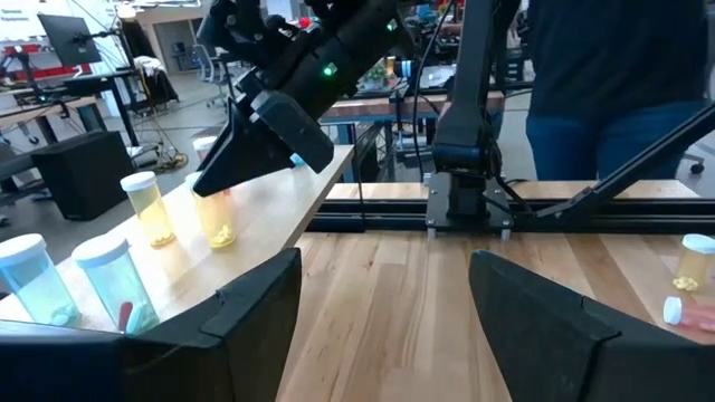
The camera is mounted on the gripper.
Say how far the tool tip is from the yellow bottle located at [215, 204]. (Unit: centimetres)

21.8 centimetres.

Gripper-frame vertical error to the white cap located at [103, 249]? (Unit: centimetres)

Down 3.5 centimetres.

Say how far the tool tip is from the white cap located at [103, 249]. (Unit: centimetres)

17.3 centimetres.

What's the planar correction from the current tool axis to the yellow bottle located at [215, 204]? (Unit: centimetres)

Left 12.6 centimetres / down 4.3 centimetres.

